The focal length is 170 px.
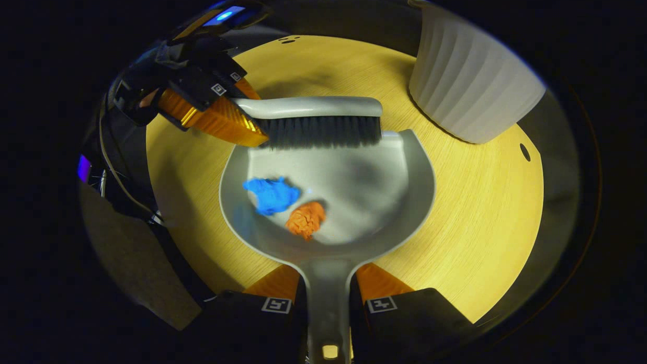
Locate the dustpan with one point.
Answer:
[409, 202]

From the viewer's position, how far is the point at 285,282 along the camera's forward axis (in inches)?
3.69

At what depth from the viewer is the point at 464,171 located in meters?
0.157

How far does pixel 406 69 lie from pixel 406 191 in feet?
0.985

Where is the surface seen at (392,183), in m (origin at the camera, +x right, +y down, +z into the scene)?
(0.072, 0.002, 0.167)

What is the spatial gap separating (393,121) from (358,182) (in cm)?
10.5

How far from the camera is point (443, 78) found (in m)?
0.117

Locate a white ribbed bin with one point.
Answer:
(472,91)

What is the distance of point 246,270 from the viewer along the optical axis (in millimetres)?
155

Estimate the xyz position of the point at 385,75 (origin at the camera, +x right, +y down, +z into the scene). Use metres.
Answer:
(0.110, -0.220, 0.230)

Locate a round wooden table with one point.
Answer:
(477,222)

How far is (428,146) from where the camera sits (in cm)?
17.3

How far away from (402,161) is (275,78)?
0.287 meters

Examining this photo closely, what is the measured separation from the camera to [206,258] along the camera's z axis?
16.2 centimetres

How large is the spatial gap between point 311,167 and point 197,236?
193 mm

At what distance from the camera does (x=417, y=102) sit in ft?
0.618

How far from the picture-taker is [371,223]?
156 millimetres

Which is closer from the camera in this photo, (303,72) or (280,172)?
(280,172)

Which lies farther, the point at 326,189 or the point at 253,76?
the point at 253,76

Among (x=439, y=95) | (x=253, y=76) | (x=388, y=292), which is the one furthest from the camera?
(x=253, y=76)
